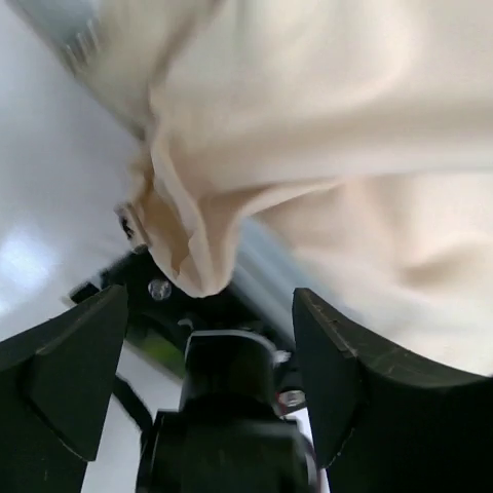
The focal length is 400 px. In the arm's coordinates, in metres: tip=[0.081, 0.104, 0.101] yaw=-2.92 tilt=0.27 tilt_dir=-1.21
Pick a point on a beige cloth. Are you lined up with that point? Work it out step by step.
Beige cloth: at (384, 130)
Spot straight below the gripper: (219, 192)
Gap right in the image ≈ 0.084 m
Gap up in the image ≈ 0.031 m
Image right, in the arm's axes = (cos(yaw), sin(yaw)) = (cos(-2.92), sin(-2.92)) = (-0.976, -0.220)
Image up, in the arm's axes = (-sin(yaw), cos(yaw)) = (0.220, -0.976)
Move = gap right × image right + gap up × image up = 0.084 × (-0.976, -0.220) + 0.031 × (0.220, -0.976) = (-0.075, -0.049) m
Goal = tip + move = (0.081, 0.104) + (-0.075, -0.049) = (0.006, 0.055) m
Length of the move = √((-0.075)² + (-0.049)²) = 0.090 m
Lined up (within 0.02 m)? 0.090 ≥ 0.02, so no
